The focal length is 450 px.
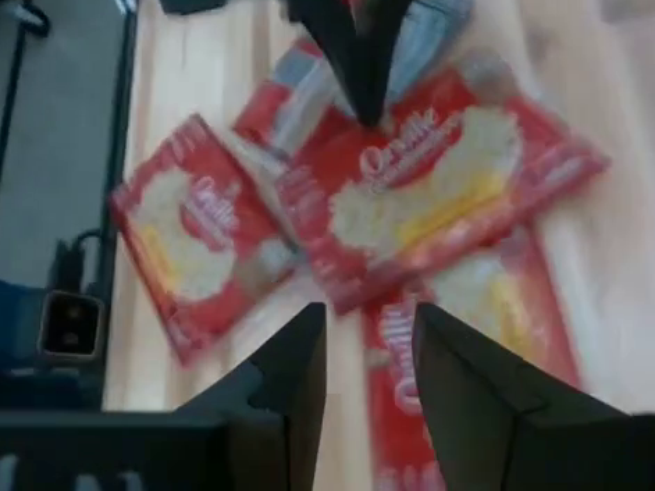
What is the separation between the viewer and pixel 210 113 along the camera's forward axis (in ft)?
1.185

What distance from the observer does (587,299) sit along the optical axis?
226 mm

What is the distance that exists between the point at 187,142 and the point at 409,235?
19.7 cm

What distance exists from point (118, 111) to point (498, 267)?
358 millimetres

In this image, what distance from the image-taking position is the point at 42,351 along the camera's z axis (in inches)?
11.75

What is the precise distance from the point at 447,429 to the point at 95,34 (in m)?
0.527

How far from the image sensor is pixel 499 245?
0.235 meters

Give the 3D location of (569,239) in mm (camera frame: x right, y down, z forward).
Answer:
(129, -3, 237)

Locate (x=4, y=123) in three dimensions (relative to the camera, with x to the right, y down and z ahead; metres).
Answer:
(-1.364, -0.517, 1.864)

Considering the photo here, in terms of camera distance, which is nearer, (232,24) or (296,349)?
(296,349)

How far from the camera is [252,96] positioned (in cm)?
33.1

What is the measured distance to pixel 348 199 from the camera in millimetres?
269

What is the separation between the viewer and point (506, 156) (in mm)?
238

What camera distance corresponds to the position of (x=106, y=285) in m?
0.351

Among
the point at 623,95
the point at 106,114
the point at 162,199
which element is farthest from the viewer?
the point at 106,114

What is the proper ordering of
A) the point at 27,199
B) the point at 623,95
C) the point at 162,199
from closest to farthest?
the point at 623,95 < the point at 162,199 < the point at 27,199

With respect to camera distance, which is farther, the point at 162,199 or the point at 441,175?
the point at 162,199

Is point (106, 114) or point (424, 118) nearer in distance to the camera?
point (424, 118)

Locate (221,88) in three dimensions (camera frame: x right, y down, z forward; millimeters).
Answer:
(-87, -129, 364)

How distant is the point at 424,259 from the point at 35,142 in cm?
196.1

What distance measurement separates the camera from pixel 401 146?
26.6cm

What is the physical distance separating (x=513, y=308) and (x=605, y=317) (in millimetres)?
46
